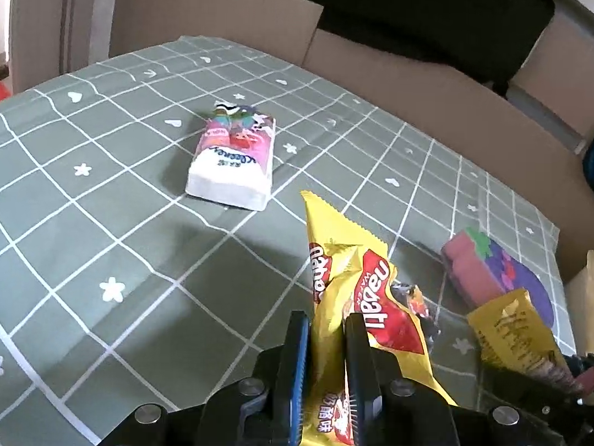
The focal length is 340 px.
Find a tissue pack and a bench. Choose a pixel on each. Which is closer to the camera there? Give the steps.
Tissue pack: at (235, 162), depth ≈ 21.1 cm
Bench: at (48, 212), depth ≈ 15.2 cm
Comparison: 15.2 < 21.1
Answer: bench
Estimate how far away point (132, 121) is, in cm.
24.0
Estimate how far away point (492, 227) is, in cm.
34.5
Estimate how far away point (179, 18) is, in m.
0.50
